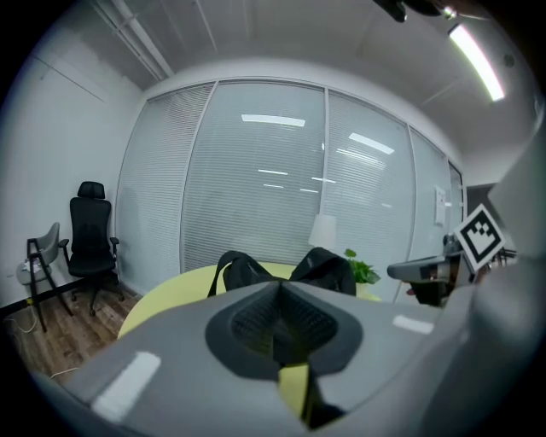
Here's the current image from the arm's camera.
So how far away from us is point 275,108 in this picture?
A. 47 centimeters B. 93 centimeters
B
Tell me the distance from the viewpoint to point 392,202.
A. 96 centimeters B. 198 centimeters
A
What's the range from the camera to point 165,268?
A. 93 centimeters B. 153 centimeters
A
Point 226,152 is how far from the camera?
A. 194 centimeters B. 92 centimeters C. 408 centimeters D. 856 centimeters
B
